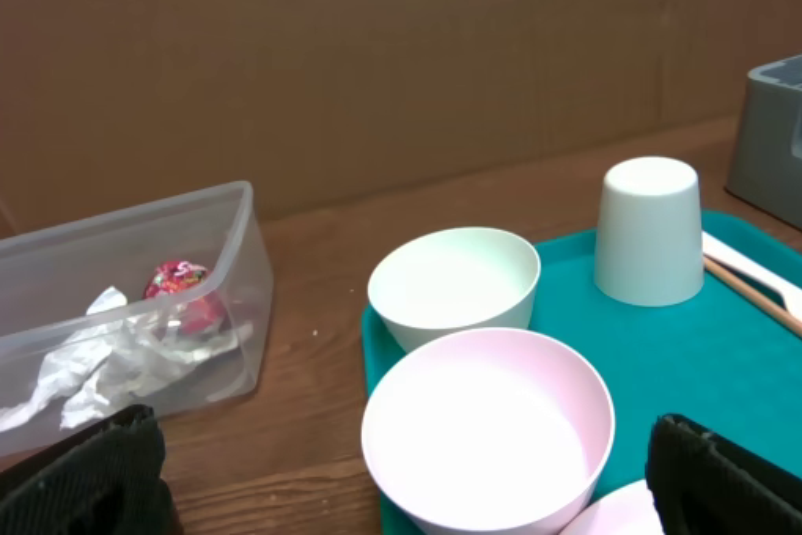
Query: How far forward of the tool tip is the bowl located at (x=488, y=430), along the tool axis, in cm? No need to be exact. Leave out the unit.
Result: 14
Query: gripper has to go left to reach the bowl located at (x=488, y=430)? Yes or no?
Result: No
Query: How much do the fingers need to go left or right to get in line with the teal tray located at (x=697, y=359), in cm? No need to be exact. Leave out the unit. Positive means right.
Result: +17
Query: how far ahead of the gripper tips is the teal tray along its axis
Answer in cm. No need to be exact. Leave out the unit.
Result: 17
